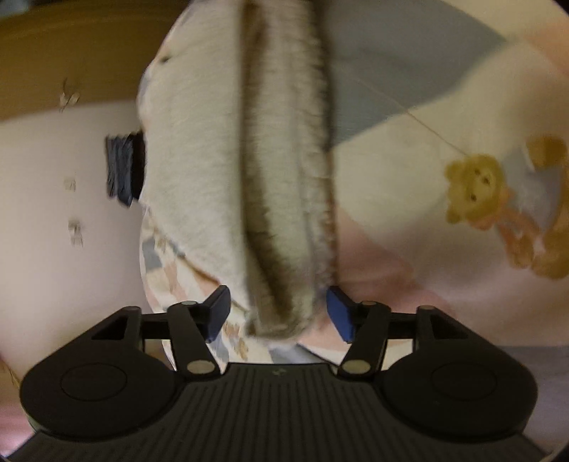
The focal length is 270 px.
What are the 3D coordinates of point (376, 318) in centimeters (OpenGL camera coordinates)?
(3.4, -3.3, -8.6)

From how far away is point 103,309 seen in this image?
5.407ft

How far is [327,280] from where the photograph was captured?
0.446 feet

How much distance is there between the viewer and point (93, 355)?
0.06 meters

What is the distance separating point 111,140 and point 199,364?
0.88 meters

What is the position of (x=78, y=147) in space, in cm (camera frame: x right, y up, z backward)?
(-135.7, 53.5, -135.2)

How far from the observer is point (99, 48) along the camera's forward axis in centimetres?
103.1

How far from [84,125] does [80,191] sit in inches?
17.91

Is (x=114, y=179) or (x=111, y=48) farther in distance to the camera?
(x=111, y=48)

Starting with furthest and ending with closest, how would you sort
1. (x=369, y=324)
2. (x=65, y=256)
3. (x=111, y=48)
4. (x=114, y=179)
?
(x=65, y=256) > (x=111, y=48) > (x=114, y=179) > (x=369, y=324)

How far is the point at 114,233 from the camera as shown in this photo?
163.1 centimetres

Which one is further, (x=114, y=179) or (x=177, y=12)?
(x=177, y=12)

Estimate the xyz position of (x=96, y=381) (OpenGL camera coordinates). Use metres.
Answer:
(-0.045, -0.038, -0.046)

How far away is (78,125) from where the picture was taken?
131.1 cm

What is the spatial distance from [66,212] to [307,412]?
78.44 inches

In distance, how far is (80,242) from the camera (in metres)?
1.48

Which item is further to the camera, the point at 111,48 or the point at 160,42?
the point at 160,42

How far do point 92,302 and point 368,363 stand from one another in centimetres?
216.4

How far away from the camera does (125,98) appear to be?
1.22 metres

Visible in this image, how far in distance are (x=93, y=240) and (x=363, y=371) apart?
2.00 meters

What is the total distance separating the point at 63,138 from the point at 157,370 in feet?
6.47

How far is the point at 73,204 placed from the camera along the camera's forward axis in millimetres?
1409

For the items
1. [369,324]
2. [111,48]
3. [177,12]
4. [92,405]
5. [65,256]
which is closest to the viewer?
[92,405]
